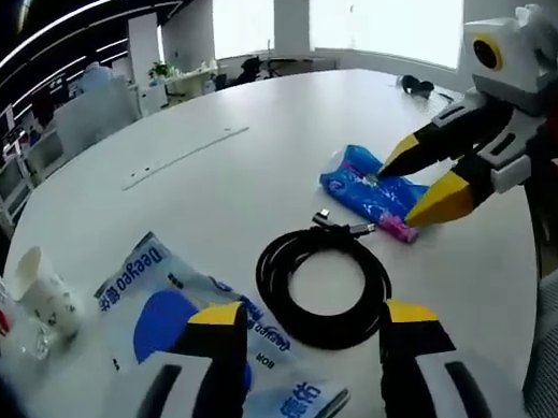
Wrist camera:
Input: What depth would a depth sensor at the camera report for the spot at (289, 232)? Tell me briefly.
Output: 22.4 cm, roughly.
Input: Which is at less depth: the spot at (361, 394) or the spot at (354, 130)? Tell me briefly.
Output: Going with the spot at (361, 394).
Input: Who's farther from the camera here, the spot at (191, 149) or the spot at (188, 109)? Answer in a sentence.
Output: It's the spot at (188, 109).
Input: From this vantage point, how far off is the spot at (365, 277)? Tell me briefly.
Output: Around 17.2 cm.
